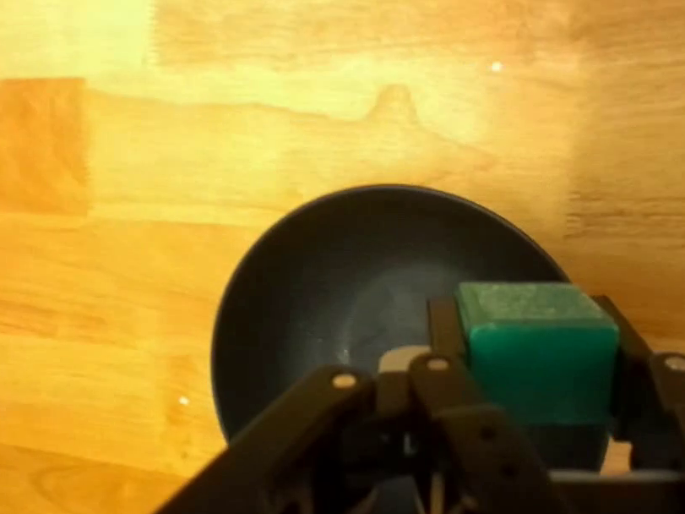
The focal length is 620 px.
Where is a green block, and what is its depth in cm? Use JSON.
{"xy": [542, 374], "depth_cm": 14.1}
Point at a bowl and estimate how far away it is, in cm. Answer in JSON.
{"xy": [319, 271], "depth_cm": 28.1}
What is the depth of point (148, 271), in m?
0.351
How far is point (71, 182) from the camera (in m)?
0.355
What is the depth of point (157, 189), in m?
0.340
